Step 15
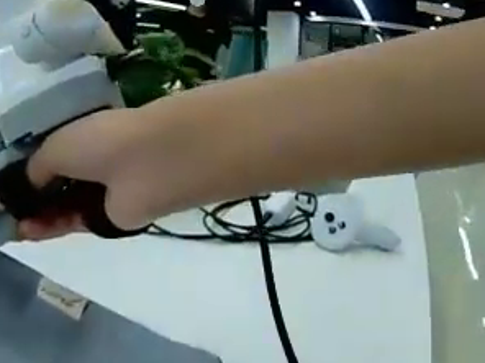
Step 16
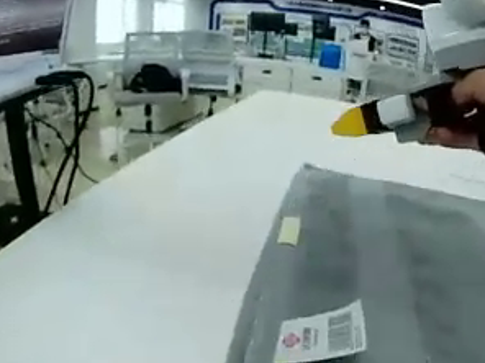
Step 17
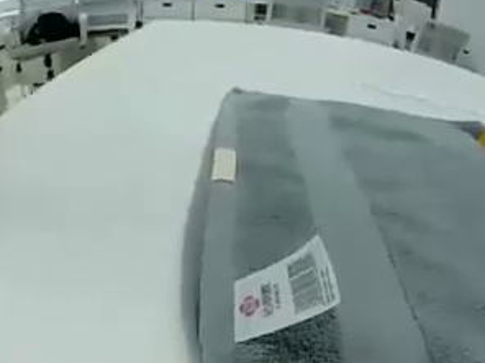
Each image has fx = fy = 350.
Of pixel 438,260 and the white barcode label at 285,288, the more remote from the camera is pixel 438,260.
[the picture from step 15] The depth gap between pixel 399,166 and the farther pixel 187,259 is 310 mm.
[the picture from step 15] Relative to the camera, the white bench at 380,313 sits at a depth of 354 mm.
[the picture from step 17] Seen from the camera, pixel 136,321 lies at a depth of 135 mm.
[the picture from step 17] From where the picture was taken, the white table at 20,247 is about 161 mm away.
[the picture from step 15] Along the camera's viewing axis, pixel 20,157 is 156 mm out.
